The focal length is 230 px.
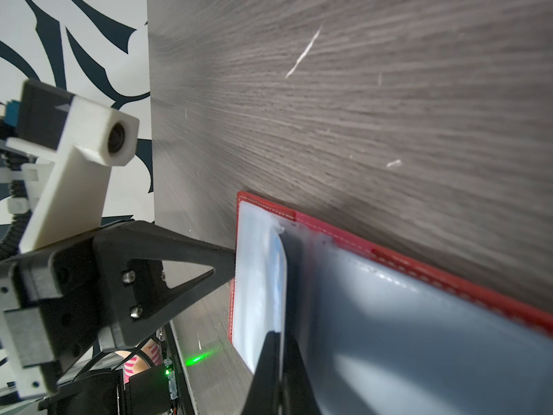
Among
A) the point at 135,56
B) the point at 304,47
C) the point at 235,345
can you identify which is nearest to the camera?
the point at 304,47

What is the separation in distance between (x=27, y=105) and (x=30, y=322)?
0.10 m

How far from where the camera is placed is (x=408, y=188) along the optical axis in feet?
0.21

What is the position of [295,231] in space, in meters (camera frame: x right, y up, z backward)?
(0.009, -0.010, -0.107)

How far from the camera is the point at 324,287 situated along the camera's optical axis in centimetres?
9.5

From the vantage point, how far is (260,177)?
0.13m

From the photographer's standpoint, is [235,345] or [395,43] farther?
[235,345]

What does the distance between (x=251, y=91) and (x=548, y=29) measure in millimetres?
114

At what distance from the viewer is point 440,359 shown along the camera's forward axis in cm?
6.0

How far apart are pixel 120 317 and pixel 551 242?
0.571ft

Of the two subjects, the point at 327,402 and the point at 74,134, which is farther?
the point at 74,134

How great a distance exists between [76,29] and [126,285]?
1.808ft

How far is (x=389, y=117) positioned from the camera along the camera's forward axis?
0.217ft

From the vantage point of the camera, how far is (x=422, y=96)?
0.192 ft

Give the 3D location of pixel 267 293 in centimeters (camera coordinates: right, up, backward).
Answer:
(-0.4, -4.3, -12.5)

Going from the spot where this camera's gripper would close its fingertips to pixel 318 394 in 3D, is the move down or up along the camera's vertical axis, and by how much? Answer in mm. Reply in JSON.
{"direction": "down", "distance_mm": 25}

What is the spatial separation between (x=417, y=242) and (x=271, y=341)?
0.06 meters

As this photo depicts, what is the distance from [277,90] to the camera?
0.11 meters

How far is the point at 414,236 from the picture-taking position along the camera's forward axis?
0.211 ft

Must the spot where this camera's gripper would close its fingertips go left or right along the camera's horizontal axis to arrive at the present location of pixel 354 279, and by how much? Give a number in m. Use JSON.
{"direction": "right", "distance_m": 0.021}

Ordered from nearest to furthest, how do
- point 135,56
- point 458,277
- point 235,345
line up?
point 458,277
point 235,345
point 135,56

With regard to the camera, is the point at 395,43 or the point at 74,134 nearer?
the point at 395,43

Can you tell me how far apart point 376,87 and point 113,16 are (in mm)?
609

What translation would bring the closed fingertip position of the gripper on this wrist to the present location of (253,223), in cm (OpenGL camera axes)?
(-1.9, 4.3, -4.0)

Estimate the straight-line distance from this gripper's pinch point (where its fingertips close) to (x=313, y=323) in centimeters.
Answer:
1.4

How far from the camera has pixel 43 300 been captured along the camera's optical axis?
110 millimetres

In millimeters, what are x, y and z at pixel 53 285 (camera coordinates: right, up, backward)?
(-98, -32, -108)
